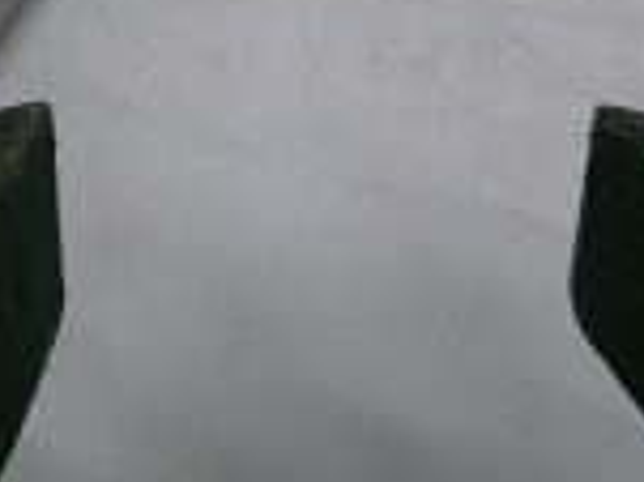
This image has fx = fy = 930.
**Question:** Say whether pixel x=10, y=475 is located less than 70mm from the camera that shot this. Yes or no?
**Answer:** No

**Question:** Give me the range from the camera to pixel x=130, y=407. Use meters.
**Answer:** 0.131

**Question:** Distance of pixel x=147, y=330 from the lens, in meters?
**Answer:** 0.136

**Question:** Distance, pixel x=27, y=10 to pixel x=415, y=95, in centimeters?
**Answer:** 7.2

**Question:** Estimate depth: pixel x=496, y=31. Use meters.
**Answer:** 0.170

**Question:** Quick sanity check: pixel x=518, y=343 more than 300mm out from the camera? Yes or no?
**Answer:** No

